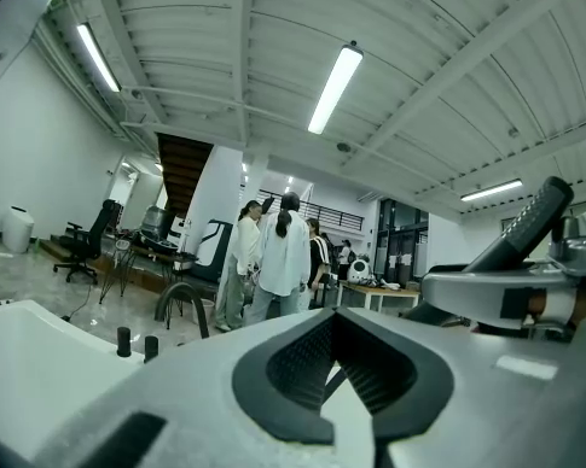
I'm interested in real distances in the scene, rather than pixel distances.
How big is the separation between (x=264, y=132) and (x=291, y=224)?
82.47 inches

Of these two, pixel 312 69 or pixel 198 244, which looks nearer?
pixel 312 69

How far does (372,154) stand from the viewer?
2.716 meters

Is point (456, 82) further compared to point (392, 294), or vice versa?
point (392, 294)

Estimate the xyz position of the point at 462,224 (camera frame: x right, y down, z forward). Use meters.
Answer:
(4.703, -0.193, 3.780)

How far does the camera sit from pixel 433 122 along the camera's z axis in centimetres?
161.5

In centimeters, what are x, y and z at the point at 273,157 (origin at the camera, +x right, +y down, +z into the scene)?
(-38.5, -139.8, 321.3)

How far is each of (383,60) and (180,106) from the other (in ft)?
9.944

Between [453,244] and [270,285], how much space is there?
17.614ft

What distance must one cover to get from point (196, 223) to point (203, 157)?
150.9 cm

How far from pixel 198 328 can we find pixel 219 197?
2671 mm

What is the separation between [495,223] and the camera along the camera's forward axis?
9.227 feet

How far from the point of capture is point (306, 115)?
2.230 meters

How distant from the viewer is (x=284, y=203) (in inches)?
67.97

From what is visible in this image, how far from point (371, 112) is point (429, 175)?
187.3 cm

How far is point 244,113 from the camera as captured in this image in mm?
2284

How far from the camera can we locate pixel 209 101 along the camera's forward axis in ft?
7.542

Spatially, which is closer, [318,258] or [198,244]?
[318,258]

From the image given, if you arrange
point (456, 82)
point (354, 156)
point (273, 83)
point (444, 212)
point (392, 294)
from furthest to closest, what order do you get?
point (444, 212) > point (354, 156) > point (392, 294) > point (273, 83) > point (456, 82)

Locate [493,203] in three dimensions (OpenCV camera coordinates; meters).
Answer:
(4.766, -0.687, 2.743)

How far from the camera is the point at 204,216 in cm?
330.6

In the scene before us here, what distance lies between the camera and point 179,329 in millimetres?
1740

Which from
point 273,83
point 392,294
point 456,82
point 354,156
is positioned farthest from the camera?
point 354,156
